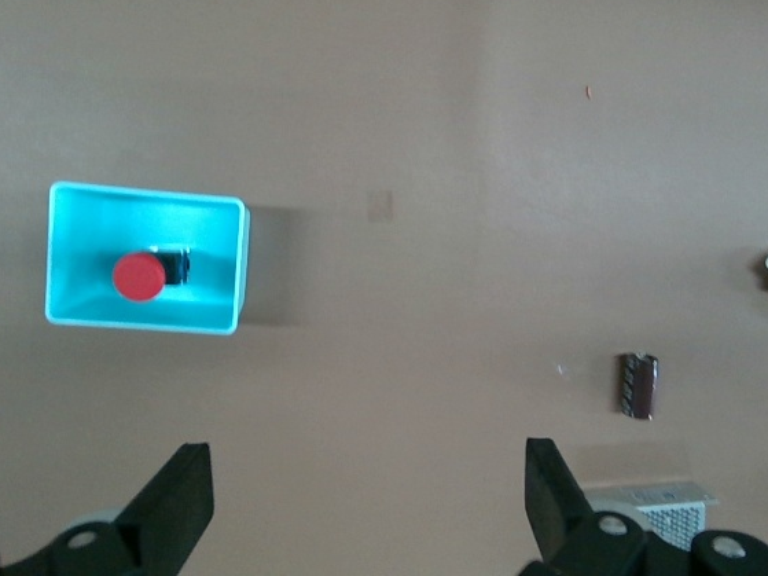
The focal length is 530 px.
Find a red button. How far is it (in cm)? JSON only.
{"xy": [140, 274], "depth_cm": 40.4}
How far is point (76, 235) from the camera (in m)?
0.43
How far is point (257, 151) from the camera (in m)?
0.48
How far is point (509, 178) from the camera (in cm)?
51.4
